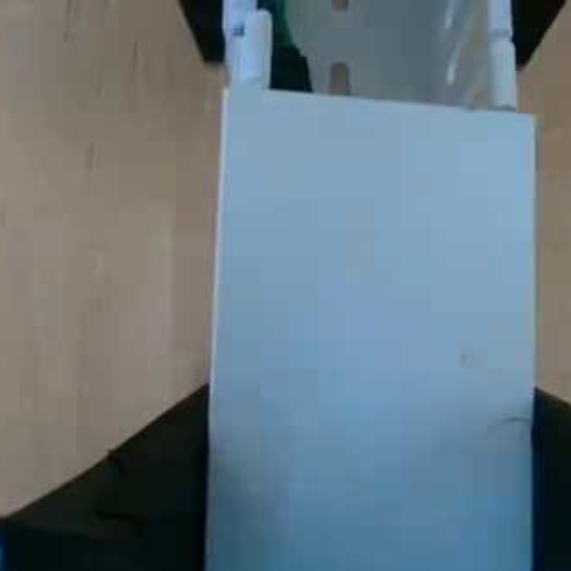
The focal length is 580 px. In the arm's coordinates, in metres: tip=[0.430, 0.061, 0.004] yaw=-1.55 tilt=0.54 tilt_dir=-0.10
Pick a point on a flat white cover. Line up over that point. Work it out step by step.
Flat white cover: pixel (375, 266)
Going straight down, the gripper lands at: (369, 420)
Error right in the image ≈ -0.003 m
Error up in the image ≈ 0.023 m
Image right, in the arm's axes = (cos(yaw), sin(yaw)) = (cos(-1.55), sin(-1.55)) = (0.021, -1.000)
Image up, in the arm's axes = (-sin(yaw), cos(yaw)) = (1.000, 0.021)
Move = error right × image right + error up × image up = -0.003 × (0.021, -1.000) + 0.023 × (1.000, 0.021) = (0.023, 0.003) m
Goal = tip + move = (0.430, 0.061) + (0.023, 0.003) = (0.453, 0.064) m
Length of the move = √(0.023² + 0.003²) = 0.023 m
Lined up before the move (within 0.02 m)? 0.023 ≥ 0.02, so no
